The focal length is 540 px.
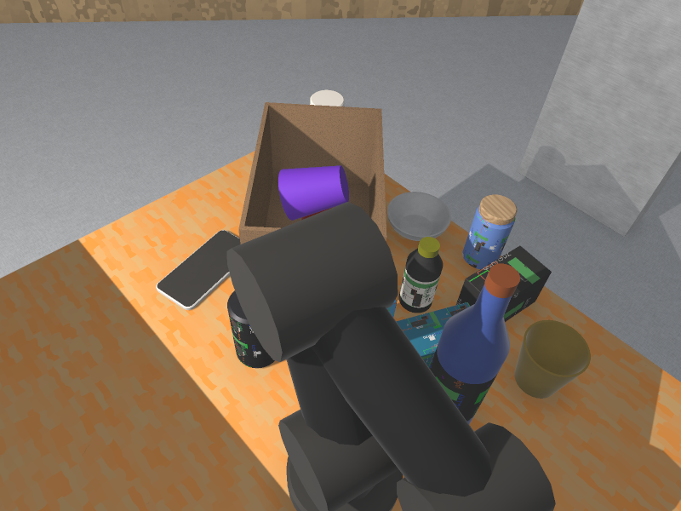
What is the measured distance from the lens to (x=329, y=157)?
1.00 meters

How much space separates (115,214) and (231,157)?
0.50 m

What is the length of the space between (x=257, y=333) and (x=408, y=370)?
143 millimetres

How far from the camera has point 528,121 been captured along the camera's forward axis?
2433 millimetres

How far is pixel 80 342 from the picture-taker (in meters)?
0.79

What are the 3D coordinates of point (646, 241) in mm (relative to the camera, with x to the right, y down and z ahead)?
(1124, -52, 1972)

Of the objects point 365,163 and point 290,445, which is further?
point 365,163

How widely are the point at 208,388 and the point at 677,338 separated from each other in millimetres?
1568

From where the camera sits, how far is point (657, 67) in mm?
1606

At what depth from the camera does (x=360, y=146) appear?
0.97 meters

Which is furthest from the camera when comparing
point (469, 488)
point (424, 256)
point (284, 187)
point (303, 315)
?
point (284, 187)

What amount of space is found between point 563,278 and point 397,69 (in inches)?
54.60

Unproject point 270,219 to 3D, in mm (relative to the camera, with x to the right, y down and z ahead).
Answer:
(-127, -65, 970)

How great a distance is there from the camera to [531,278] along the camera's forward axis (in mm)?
808

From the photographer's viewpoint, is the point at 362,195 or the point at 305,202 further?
the point at 362,195

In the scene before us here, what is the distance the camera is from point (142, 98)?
7.899 feet

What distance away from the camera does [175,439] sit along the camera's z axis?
27.75 inches
